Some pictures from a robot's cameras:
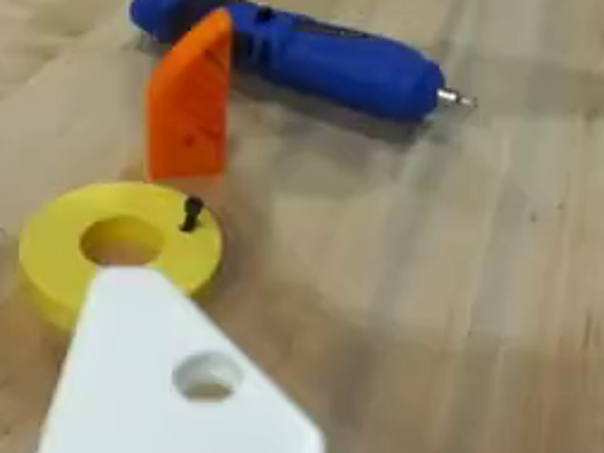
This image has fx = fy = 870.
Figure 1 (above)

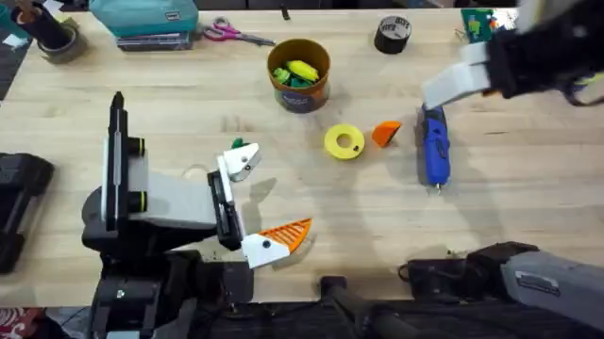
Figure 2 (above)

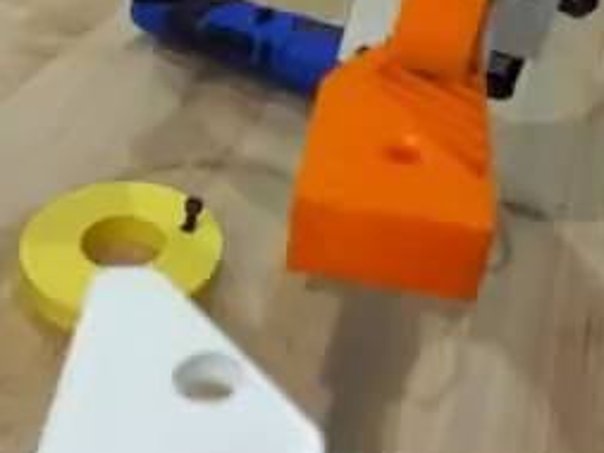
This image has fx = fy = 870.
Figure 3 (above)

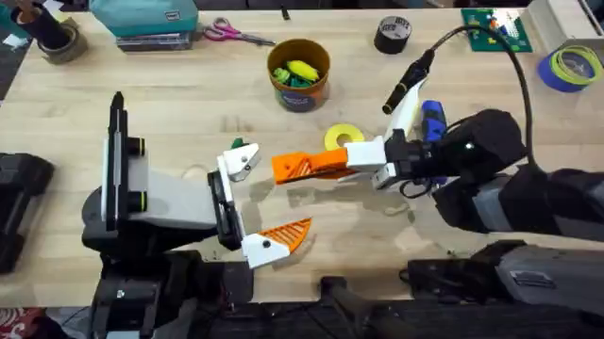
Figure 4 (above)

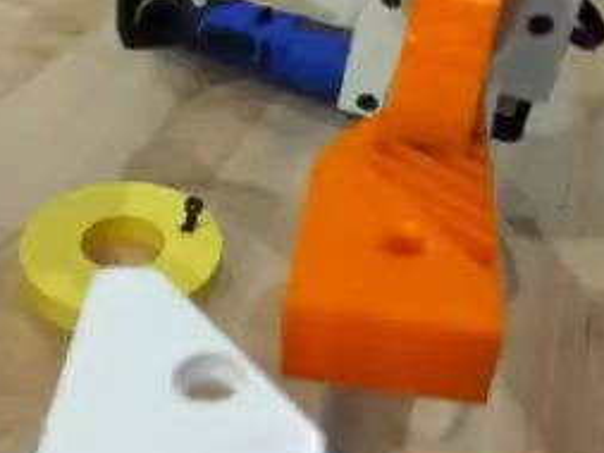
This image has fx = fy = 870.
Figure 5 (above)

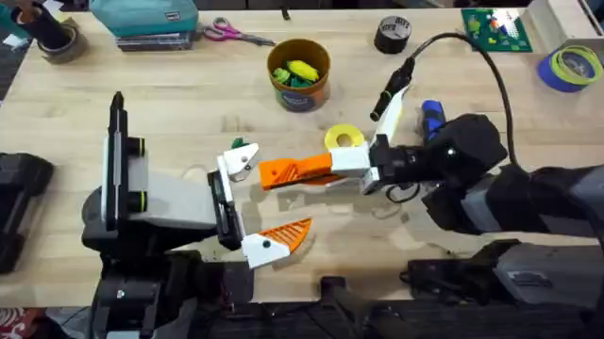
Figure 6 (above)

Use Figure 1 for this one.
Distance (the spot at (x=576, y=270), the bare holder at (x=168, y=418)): 347 mm
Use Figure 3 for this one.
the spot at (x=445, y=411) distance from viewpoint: 357 mm
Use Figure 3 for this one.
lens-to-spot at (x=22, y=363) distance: 353 mm
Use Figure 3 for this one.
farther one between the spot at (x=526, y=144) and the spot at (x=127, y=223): The spot at (x=526, y=144)
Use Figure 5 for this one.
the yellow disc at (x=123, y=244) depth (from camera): 408 mm
